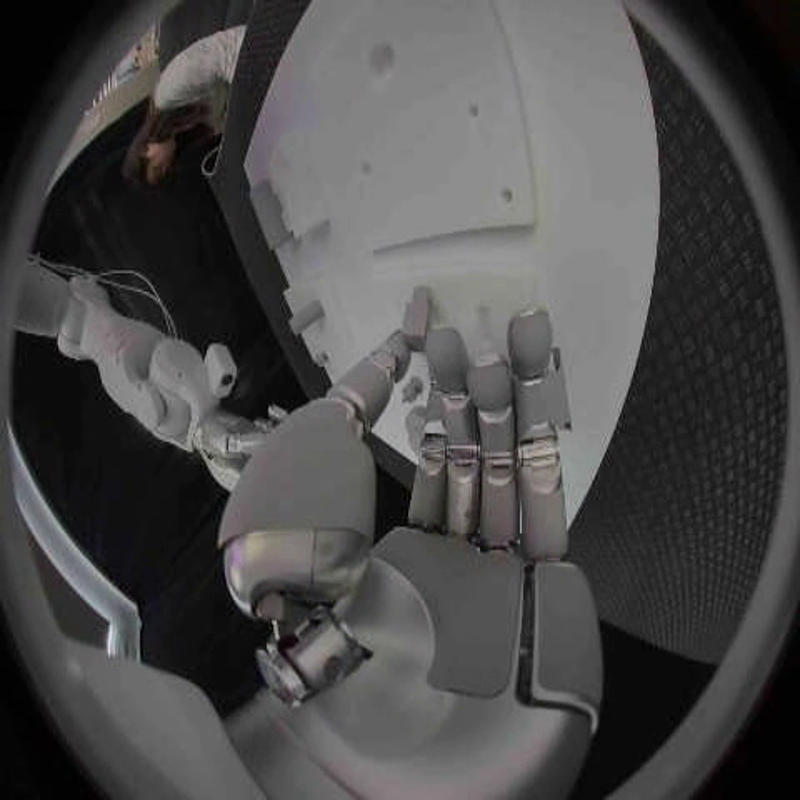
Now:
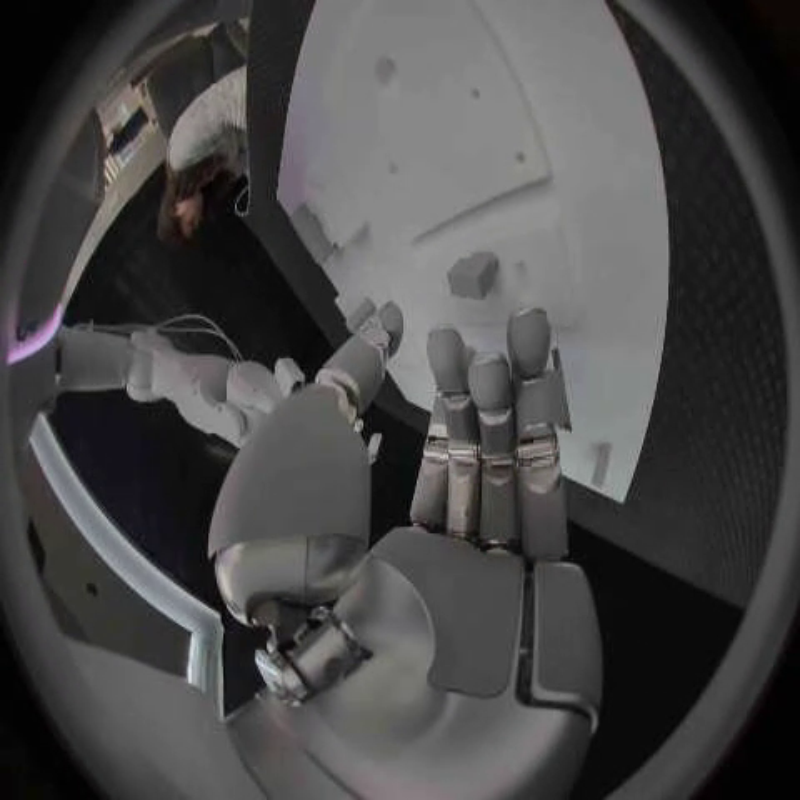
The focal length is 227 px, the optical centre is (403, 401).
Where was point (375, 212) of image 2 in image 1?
[339, 211]
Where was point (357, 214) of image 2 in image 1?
[320, 207]
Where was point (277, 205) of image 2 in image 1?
[242, 174]
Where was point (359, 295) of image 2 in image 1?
[309, 294]
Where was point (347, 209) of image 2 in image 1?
[311, 199]
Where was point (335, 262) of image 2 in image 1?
[290, 251]
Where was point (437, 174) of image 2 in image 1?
[414, 187]
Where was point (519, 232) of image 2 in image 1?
[489, 274]
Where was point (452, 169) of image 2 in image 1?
[431, 187]
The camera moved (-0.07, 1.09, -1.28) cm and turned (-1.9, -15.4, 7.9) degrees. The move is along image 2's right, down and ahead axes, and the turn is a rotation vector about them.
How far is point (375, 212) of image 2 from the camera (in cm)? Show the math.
In image 1: (339, 211)
Lens distortion: too large to triangulate
Estimated depth ≈ 16.2 cm
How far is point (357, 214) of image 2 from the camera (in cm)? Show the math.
In image 1: (320, 207)
Lens distortion: too large to triangulate
Estimated depth ≈ 17.4 cm
